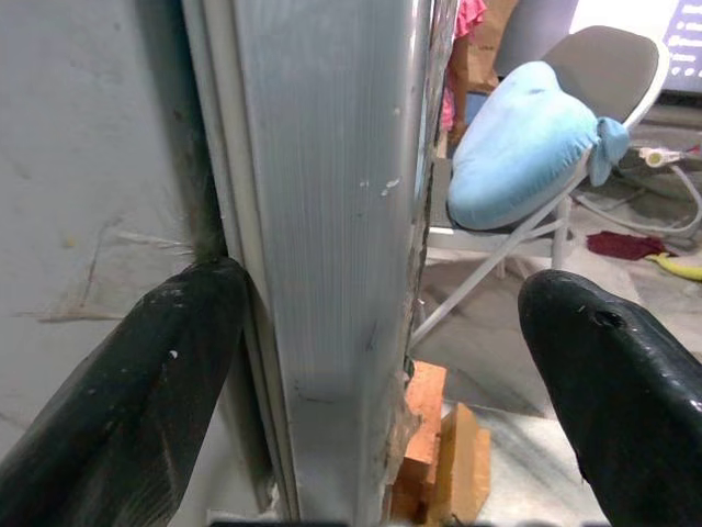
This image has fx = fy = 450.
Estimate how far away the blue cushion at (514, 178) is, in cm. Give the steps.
Actual size ≈ 28.1 cm
Edge pixels: (473, 228), (579, 100)
Size in pixels = √((579 − 473)² + (228 − 100)²) = 166 px
Depth = focal length × actual size ÷ size in pixels = 450 × 28.1 ÷ 166 = 76.2 cm
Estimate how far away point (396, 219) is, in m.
0.08
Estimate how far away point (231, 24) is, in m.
0.06
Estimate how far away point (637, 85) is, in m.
0.74
